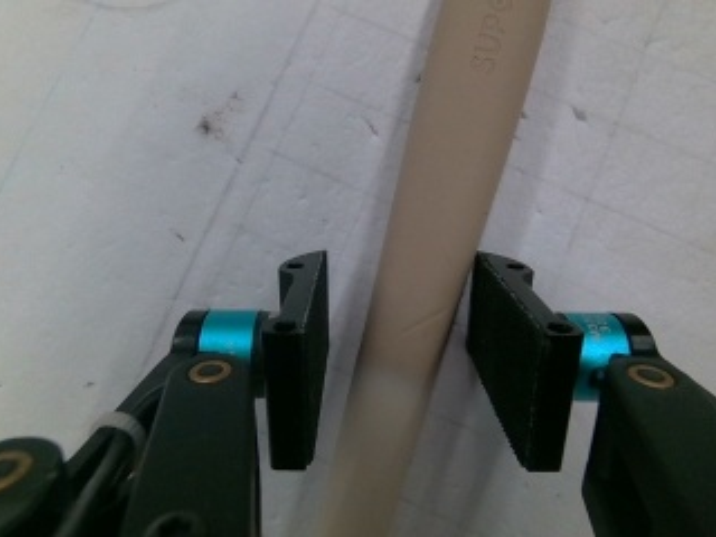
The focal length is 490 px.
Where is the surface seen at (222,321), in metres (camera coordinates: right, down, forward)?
(-0.021, 0.008, 0.075)

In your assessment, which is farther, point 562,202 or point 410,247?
point 562,202

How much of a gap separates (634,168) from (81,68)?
0.14 metres

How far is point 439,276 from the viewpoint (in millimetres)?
87

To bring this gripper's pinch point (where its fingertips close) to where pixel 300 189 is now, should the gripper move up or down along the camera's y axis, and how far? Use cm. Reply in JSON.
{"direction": "up", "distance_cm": 2.6}

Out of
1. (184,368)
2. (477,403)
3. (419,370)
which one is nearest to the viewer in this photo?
(184,368)

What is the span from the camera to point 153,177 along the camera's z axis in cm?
11.4

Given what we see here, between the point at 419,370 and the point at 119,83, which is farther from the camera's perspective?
the point at 119,83

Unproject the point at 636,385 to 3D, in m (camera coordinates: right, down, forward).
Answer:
(0.037, 0.016, 0.064)

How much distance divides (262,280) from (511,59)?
71mm

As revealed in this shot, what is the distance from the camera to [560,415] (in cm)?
7.0

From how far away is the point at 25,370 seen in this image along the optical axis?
109 mm

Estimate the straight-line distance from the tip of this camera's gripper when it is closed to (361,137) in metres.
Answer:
0.04

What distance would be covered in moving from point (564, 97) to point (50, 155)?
0.12 metres

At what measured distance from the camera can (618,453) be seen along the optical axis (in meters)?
0.06

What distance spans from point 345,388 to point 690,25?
0.395ft

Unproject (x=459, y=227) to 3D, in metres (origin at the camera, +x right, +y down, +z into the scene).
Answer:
(0.018, -0.007, 0.087)

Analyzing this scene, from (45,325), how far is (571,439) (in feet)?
0.40

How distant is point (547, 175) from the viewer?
0.374 ft

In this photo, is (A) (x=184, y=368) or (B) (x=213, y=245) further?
(B) (x=213, y=245)

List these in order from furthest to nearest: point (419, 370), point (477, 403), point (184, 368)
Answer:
point (477, 403) → point (419, 370) → point (184, 368)

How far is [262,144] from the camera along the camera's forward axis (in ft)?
0.38

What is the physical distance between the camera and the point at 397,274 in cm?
8.8

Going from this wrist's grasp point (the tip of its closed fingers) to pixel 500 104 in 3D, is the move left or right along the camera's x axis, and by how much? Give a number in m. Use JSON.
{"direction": "right", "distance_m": 0.021}

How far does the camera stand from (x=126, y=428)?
0.06 meters

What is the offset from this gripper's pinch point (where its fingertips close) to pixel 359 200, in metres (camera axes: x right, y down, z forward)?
(-0.008, -0.023, 0.000)

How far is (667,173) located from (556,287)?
38mm
